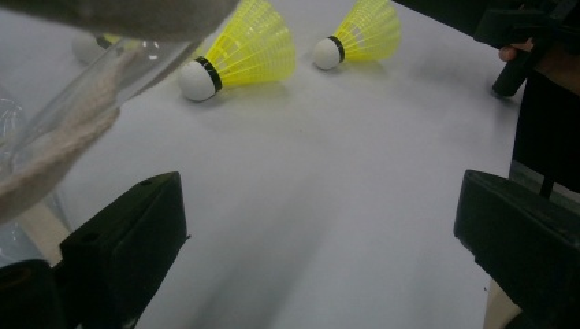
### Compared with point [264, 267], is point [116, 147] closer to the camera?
No.

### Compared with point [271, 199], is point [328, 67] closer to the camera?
No.

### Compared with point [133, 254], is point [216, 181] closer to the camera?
No.

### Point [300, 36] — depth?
31.7 centimetres.

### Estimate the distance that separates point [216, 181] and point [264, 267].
5.7 centimetres.

